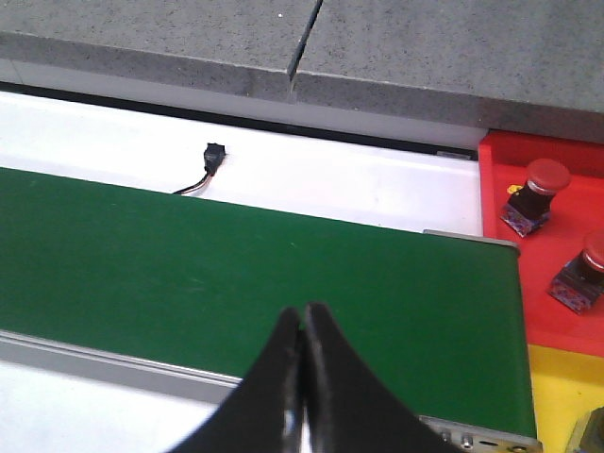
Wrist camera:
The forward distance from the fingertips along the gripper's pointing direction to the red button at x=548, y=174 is 311 mm.
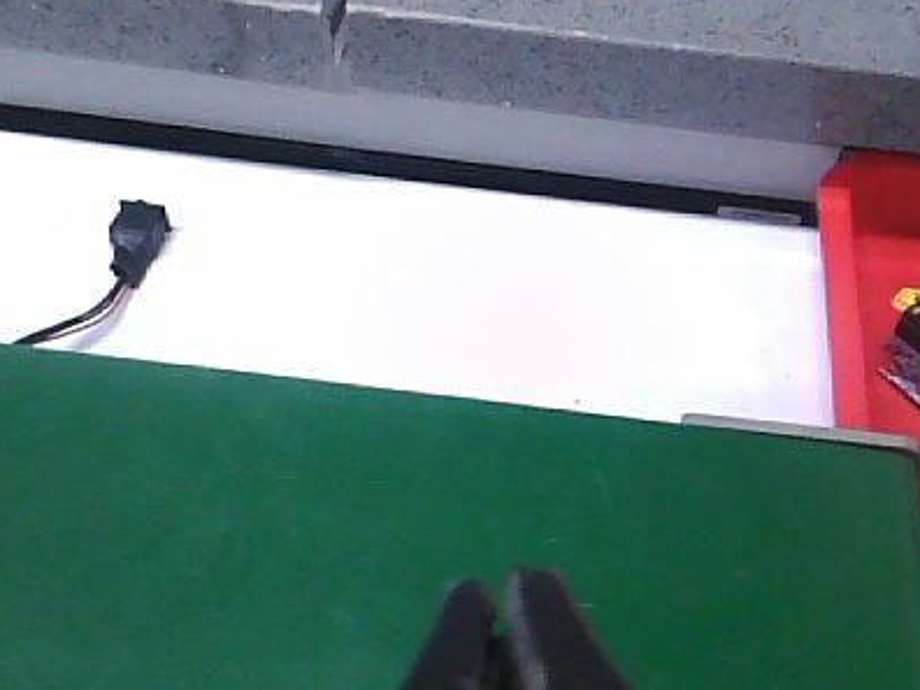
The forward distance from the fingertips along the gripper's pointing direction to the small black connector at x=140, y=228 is 381 mm.
